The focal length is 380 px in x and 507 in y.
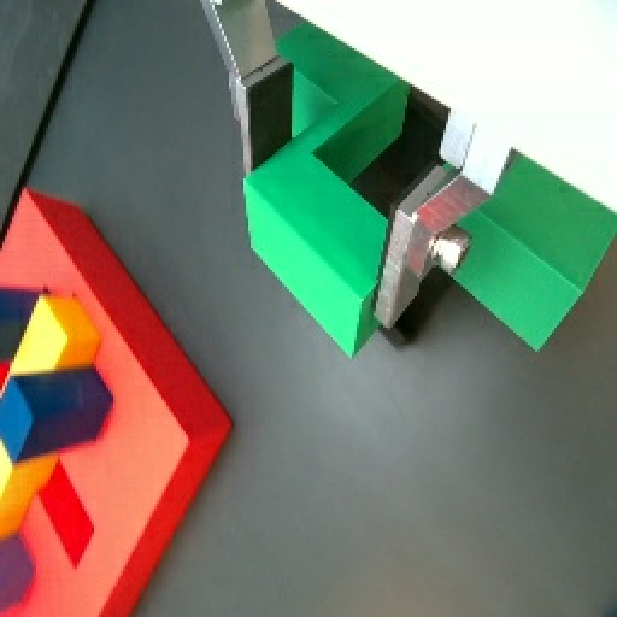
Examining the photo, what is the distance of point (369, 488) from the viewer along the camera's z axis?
24.9 cm

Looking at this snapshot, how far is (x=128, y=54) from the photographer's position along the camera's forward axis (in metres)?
0.35

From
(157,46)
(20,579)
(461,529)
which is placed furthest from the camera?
(157,46)

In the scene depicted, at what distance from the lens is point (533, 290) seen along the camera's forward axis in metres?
0.16

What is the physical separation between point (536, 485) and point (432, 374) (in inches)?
2.82

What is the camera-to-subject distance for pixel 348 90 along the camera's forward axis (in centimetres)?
19.5

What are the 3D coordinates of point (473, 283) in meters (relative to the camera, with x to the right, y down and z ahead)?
(0.082, -0.010, 0.179)

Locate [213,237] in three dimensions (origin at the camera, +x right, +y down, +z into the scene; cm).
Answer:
(-7.1, -4.5, 30.5)

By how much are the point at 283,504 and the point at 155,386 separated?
0.361 feet

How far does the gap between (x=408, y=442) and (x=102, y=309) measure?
0.23 meters

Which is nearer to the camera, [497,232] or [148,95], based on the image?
[497,232]

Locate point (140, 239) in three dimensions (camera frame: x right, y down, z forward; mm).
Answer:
(-143, -48, 336)

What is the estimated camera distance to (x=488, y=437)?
22.2 cm

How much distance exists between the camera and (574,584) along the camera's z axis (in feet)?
0.67

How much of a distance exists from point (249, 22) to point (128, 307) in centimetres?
21.1

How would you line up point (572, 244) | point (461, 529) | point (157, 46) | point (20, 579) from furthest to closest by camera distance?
point (157, 46), point (20, 579), point (461, 529), point (572, 244)

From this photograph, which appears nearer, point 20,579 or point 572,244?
point 572,244

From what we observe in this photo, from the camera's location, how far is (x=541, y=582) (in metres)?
0.21

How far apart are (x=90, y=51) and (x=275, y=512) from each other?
0.37m

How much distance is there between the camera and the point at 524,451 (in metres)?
0.21

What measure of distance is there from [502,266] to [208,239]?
0.22 metres

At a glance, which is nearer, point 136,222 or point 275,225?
point 275,225

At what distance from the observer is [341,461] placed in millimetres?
257
